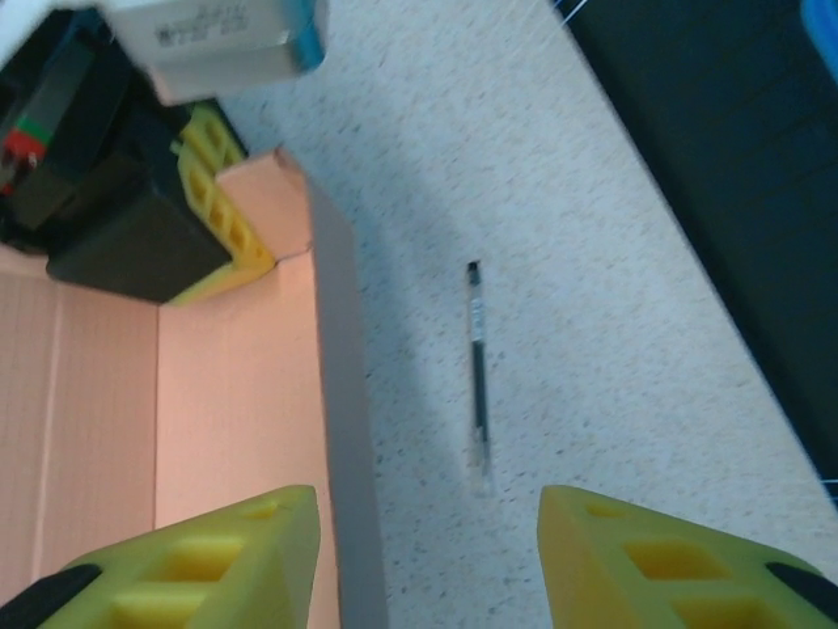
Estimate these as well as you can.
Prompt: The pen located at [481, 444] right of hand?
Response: yes

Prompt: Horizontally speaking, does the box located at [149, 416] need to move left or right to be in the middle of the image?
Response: right

